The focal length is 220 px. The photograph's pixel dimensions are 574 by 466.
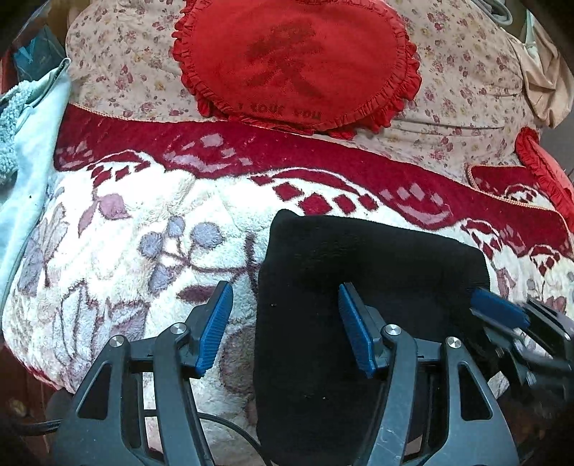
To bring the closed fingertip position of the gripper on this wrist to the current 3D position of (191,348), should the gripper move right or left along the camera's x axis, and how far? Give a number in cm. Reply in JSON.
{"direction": "left", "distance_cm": 3.5}

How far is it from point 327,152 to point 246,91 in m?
0.17

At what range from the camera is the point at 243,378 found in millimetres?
128

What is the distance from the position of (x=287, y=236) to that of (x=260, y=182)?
0.10m

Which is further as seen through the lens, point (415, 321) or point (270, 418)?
point (415, 321)

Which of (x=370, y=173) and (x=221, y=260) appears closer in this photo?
(x=221, y=260)

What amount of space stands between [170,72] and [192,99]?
86mm

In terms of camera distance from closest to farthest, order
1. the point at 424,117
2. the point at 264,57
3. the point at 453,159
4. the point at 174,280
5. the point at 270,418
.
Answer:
1. the point at 270,418
2. the point at 174,280
3. the point at 264,57
4. the point at 424,117
5. the point at 453,159

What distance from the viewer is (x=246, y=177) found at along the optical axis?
214 mm

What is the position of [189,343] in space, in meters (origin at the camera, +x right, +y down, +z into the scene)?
(-0.037, 0.042, 0.073)

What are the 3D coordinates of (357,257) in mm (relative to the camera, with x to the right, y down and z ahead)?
(46, 14, 132)

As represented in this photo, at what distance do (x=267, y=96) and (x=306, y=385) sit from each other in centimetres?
35.8

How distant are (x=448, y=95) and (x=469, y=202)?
29.8 centimetres

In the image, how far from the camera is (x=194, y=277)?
157 mm

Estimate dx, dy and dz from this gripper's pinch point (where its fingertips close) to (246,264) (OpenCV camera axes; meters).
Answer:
(-0.029, -0.012, 0.037)

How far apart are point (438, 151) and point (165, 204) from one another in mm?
559

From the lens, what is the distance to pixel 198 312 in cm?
9.1

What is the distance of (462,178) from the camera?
15.90 inches

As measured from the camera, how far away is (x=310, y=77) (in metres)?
0.27

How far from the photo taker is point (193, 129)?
259 millimetres

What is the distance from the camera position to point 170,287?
0.491 feet

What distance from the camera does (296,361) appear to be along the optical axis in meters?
0.11

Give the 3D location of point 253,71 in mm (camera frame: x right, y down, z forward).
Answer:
(-45, -244, 262)

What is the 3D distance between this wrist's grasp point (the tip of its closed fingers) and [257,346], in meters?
0.04

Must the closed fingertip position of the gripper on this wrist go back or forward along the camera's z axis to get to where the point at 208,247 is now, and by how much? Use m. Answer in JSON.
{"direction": "forward", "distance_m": 0.039}

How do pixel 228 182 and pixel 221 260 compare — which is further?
pixel 228 182

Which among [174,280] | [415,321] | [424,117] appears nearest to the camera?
[415,321]
